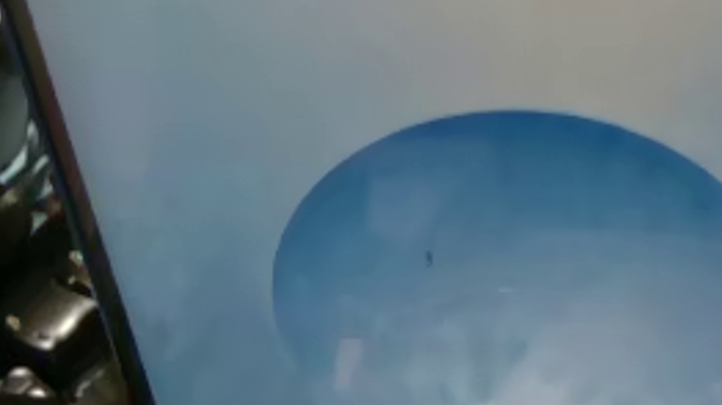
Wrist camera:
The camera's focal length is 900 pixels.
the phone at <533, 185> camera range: 77 millimeters
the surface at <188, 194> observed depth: 85 millimeters
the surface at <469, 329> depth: 87 millimeters
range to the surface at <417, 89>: 74 millimeters
